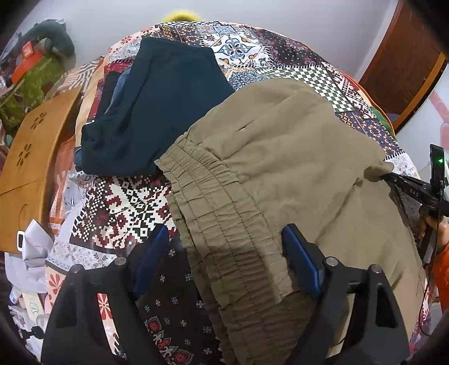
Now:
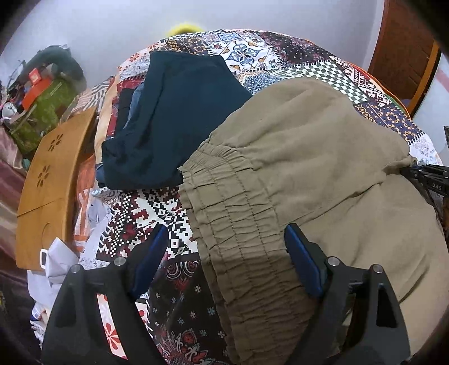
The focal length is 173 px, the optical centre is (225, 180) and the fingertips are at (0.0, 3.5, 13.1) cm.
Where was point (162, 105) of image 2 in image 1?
[145, 93]
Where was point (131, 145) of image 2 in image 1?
[110, 131]
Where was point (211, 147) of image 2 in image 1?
[191, 146]
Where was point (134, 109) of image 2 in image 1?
[117, 95]
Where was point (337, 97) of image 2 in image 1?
[319, 102]
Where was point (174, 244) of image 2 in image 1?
[143, 233]
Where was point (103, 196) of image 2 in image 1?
[80, 179]
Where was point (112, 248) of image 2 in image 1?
[85, 233]
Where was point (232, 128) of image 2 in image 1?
[212, 126]
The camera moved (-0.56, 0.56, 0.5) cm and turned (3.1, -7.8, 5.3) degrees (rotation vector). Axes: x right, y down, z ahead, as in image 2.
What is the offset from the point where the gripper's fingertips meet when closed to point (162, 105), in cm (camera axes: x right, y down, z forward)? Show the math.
In image 1: (145, 93)
Lens distortion: too large to triangulate
Depth by eye ≈ 25.0 cm
Right of the camera ≈ -10.3 cm
Down from the camera ≈ -12.3 cm
Offset = (right, down, depth) − fingertips = (-10.3, -12.3, 25.0) − (0.0, 3.5, 13.1) = (-10.3, -15.8, 11.9) cm
Between the fingers? no
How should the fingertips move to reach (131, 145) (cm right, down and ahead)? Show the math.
In image 1: (110, 131)
Lens distortion: too large to triangulate
Depth by eye ≈ 21.0 cm
Right of the camera ≈ -12.9 cm
Down from the camera ≈ -4.9 cm
Offset = (right, down, depth) − fingertips = (-12.9, -4.9, 21.0) − (0.0, 3.5, 13.1) = (-12.9, -8.4, 7.9) cm
Between the fingers? no
